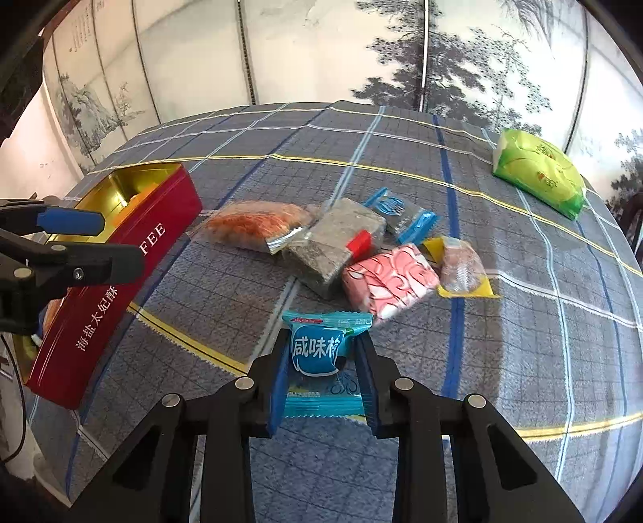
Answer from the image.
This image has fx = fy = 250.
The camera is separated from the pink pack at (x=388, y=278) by 0.124 m.
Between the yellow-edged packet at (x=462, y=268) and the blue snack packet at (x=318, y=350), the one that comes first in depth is the blue snack packet.
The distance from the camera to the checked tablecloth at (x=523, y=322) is 0.125 m.
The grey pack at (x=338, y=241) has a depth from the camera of 0.140 m.
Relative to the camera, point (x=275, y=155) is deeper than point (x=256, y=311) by 0.124 m.
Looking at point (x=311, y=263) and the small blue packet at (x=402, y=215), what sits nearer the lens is point (x=311, y=263).
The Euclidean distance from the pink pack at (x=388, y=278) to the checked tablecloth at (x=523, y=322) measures 0.108 m.
